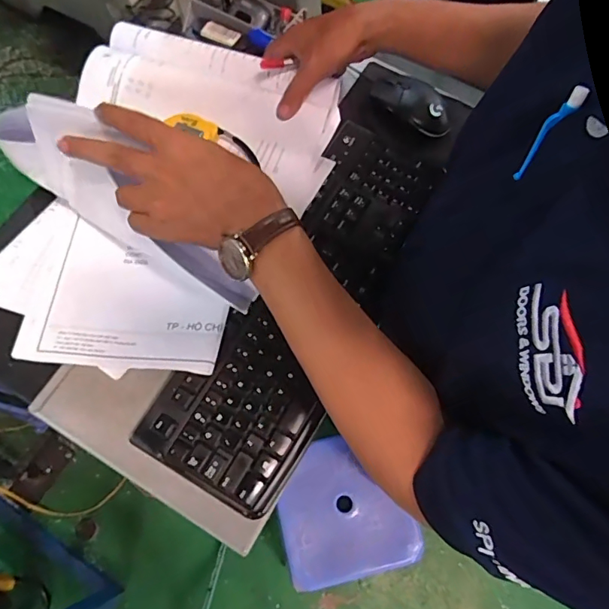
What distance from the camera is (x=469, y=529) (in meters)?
0.285

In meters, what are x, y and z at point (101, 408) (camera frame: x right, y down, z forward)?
(-0.202, 0.104, 0.475)

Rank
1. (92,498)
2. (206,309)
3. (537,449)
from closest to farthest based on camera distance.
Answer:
(537,449) < (206,309) < (92,498)

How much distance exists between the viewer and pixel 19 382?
0.488 m

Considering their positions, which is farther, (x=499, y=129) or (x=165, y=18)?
(x=165, y=18)

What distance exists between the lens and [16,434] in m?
1.355

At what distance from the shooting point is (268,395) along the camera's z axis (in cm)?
47.2

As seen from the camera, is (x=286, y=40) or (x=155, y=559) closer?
(x=286, y=40)

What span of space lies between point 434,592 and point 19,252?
4.671 ft

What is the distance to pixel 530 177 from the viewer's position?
10.18 inches

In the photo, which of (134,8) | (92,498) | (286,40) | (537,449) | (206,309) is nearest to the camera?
(537,449)

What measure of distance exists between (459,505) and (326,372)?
12.6cm

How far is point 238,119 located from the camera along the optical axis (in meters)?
0.562

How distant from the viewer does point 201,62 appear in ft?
1.926

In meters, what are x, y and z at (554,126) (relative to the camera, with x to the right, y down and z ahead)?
(0.126, -0.090, 0.242)

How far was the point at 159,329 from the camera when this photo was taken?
0.492 m

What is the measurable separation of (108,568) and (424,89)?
1.456m

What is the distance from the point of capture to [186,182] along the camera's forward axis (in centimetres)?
35.9

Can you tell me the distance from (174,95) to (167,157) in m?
0.258

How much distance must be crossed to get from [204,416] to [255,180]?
234 millimetres

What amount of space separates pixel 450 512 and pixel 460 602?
135.6 centimetres

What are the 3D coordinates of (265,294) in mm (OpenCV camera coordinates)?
(-30, -8, 368)

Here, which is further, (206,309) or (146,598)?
(146,598)
